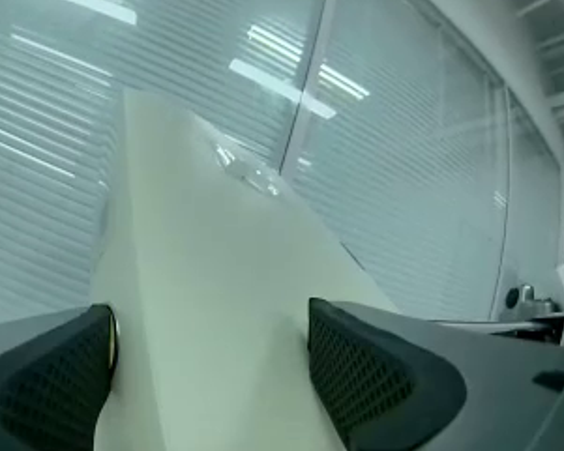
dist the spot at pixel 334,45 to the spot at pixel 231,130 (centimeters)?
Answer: approx 40.8 cm
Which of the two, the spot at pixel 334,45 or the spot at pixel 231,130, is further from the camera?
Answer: Probably the spot at pixel 334,45.
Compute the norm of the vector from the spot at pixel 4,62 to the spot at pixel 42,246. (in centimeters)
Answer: They're about 37.9 cm apart.
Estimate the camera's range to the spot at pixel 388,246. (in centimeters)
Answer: Approximately 79.0 cm.
